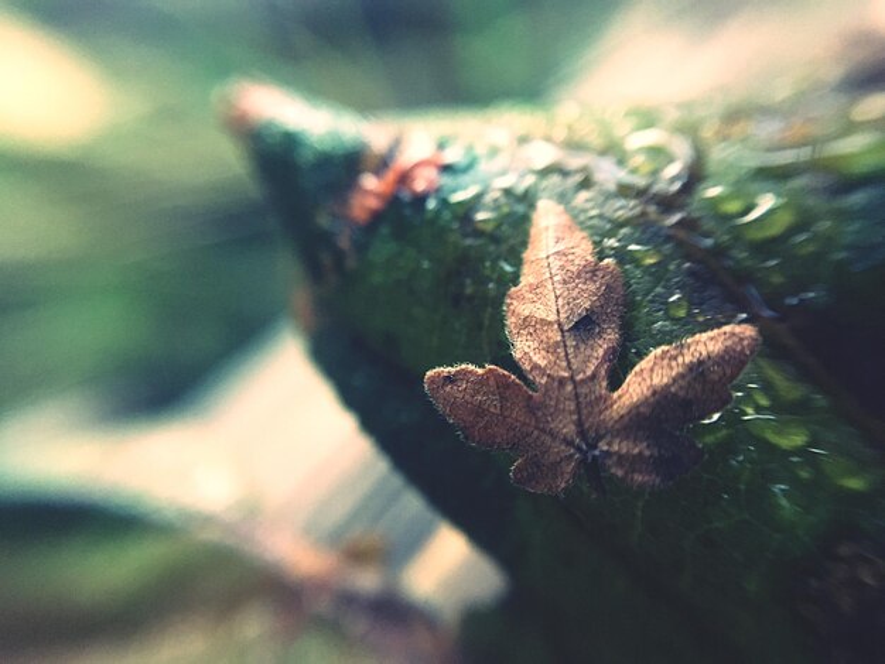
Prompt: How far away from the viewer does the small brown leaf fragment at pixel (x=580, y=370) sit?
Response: About 0.064m

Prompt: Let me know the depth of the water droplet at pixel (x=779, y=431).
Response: About 0.064m

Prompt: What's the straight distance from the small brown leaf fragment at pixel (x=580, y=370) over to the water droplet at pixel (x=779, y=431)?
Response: About 0.011m

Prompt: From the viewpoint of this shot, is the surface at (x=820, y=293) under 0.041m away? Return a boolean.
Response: False

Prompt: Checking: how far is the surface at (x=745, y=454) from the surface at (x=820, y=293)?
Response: About 0.010m

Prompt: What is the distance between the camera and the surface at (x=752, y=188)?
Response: About 0.068m

